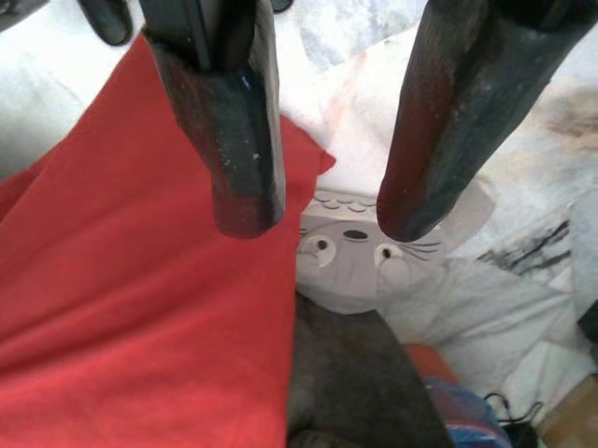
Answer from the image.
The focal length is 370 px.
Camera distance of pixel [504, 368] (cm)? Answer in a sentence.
Relative to the camera, pixel [504, 368] sits at a depth of 95.8 cm.
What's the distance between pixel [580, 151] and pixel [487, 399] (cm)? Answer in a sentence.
The Euclidean distance from pixel [580, 151] to pixel [487, 399] measures 68.5 cm.
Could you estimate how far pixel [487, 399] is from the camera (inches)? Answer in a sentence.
Pixel [487, 399] lies at roughly 39.4 in from the camera.
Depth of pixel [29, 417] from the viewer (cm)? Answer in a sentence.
Measured from the camera, pixel [29, 417] is 21.4 cm away.
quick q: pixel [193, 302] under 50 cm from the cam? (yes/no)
yes
